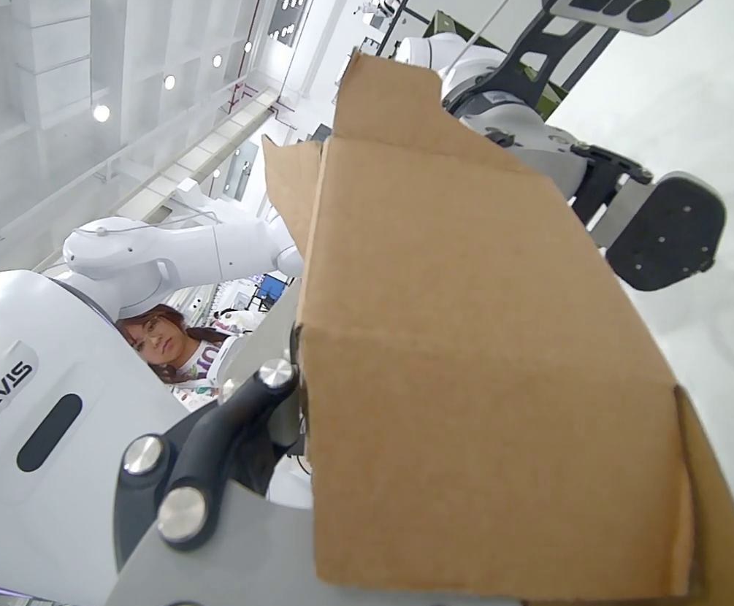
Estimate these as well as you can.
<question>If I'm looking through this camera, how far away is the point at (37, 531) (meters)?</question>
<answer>That's 0.254 meters.</answer>
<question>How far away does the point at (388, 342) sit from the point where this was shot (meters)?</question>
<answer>About 0.063 meters.</answer>
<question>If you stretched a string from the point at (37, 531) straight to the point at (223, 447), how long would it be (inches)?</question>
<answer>Approximately 13.6 inches.</answer>
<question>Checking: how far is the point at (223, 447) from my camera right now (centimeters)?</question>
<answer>It's 6.7 centimeters away.</answer>
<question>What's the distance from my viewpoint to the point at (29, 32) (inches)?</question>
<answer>104.4 inches from the camera.</answer>
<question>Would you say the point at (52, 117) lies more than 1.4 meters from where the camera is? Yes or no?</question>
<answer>yes</answer>
